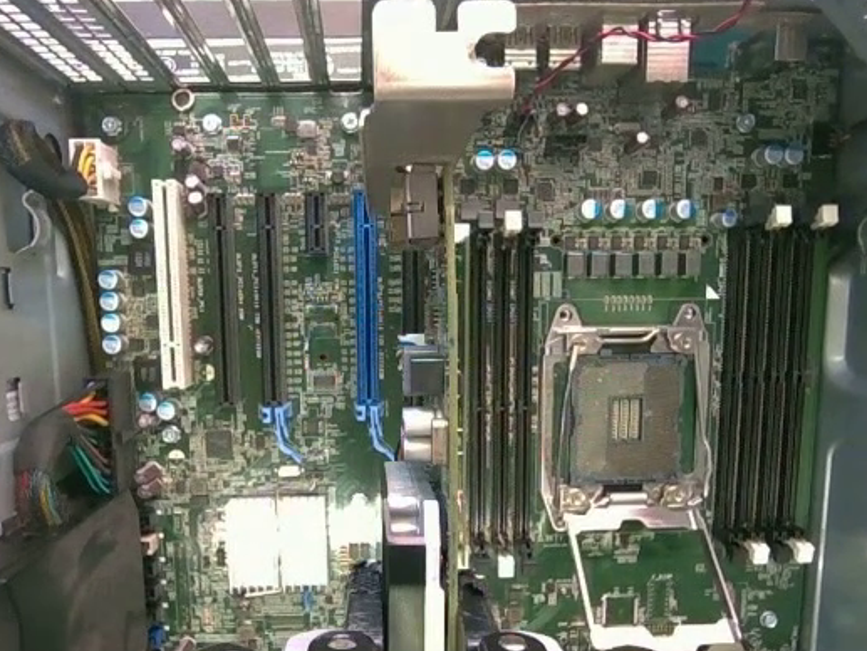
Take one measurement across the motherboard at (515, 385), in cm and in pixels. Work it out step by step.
True span ≈ 30.4 cm
Edge pixels: (138, 413), (817, 364)
Apparent span = √((817 - 138)² + (413 - 364)²) = 681 px
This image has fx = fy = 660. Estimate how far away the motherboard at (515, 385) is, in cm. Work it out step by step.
Distance from the camera = focal length × true span / apparent span = 660 × 30.4 / 681 = 29.5 cm
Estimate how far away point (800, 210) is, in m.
0.280
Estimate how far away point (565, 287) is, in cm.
29.0
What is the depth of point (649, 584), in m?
0.310
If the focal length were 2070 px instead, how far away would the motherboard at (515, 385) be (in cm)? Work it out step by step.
Distance from the camera = focal length × true span / apparent span = 2070 × 30.4 / 681 = 92.4 cm
